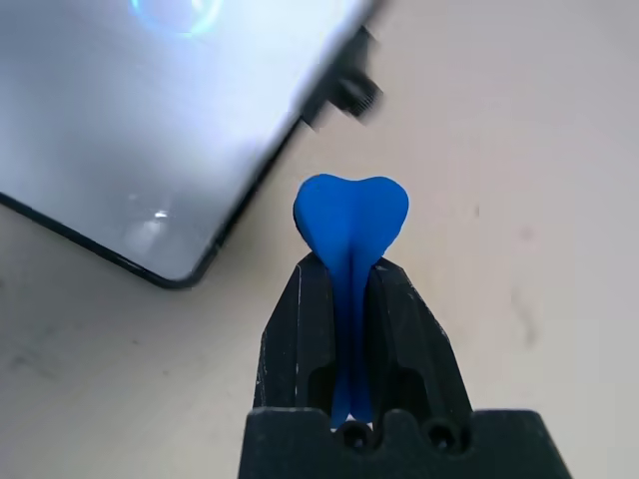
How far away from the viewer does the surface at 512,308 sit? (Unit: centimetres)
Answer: The camera is 21.6 cm from the surface at 512,308.
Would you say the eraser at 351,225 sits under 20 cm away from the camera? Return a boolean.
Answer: true
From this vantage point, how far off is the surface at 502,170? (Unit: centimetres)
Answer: About 23.2 cm.
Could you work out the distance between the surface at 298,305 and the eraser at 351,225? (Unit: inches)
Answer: approx 1.2 in
